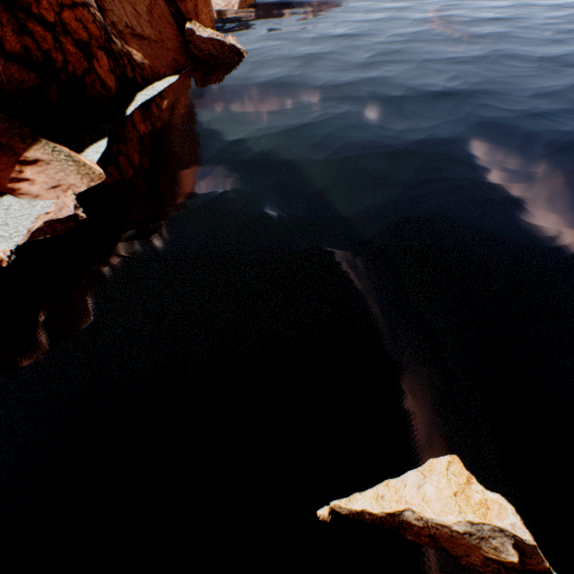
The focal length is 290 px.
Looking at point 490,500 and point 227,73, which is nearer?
point 490,500

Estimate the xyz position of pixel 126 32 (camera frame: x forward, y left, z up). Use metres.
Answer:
(22.25, 12.41, 19.71)

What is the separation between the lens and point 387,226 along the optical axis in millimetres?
11359

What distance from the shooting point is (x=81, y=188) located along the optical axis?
13852mm

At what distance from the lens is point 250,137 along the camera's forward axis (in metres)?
16.8

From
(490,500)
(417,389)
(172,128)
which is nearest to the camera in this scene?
(490,500)

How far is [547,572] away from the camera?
4910mm

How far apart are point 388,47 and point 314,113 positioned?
59.3 feet

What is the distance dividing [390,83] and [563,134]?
11864mm

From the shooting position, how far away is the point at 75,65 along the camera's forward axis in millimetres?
18047

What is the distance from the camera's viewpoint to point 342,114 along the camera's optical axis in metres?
18.5

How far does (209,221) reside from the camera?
12.0 m

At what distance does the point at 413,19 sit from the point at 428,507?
170ft

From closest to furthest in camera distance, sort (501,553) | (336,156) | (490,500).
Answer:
(501,553), (490,500), (336,156)

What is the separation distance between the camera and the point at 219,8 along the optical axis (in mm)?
48219

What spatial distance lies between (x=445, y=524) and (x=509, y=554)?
1.01 m

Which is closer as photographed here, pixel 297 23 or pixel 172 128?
pixel 172 128

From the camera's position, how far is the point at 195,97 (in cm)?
2158

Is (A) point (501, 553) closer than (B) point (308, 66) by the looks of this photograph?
Yes

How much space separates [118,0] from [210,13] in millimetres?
16721

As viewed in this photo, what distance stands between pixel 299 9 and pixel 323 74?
33.5 metres

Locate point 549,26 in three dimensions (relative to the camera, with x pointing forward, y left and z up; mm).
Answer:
(31750, -29021, 28823)

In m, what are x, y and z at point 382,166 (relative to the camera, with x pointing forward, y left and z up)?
(14.27, -4.75, 6.00)
